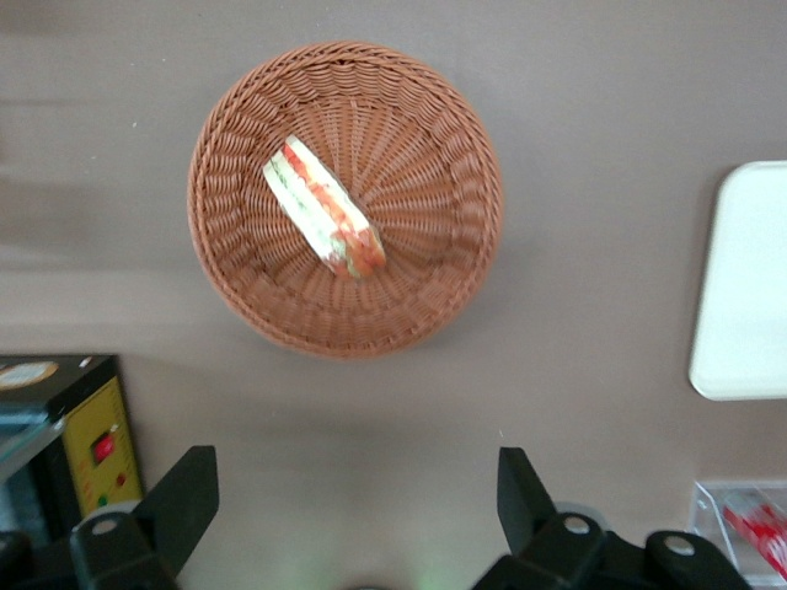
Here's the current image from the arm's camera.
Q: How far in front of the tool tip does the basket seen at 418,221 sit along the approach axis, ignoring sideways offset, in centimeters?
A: 34.4 centimeters
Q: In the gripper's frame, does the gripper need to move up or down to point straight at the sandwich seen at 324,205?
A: Up
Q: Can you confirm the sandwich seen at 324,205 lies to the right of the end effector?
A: Nope
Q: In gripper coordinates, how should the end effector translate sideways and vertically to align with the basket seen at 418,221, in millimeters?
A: Right: 36 millimeters, up: 78 millimeters
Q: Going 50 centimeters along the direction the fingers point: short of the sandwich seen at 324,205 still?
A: Nope
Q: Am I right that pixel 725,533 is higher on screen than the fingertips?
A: Nope
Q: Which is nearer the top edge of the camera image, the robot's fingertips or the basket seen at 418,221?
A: The basket seen at 418,221
